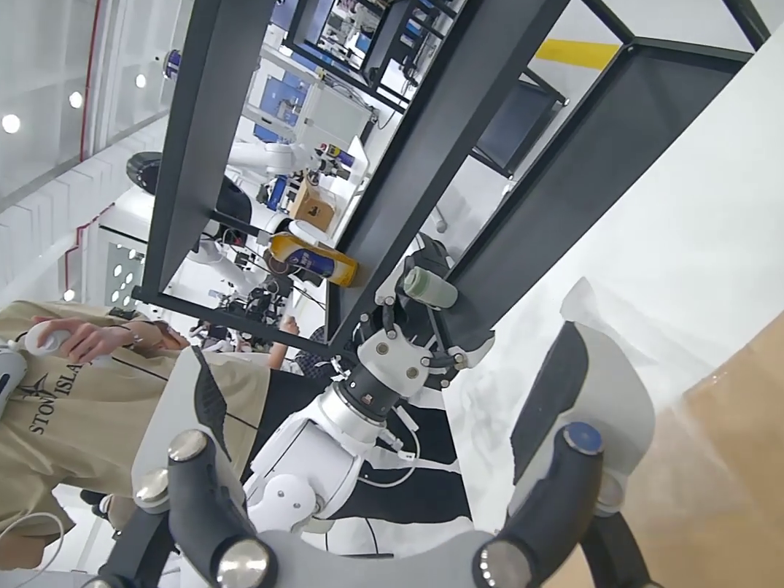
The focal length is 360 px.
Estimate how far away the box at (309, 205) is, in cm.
174.0
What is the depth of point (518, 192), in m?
0.857
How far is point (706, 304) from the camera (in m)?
0.283
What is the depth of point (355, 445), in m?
0.352
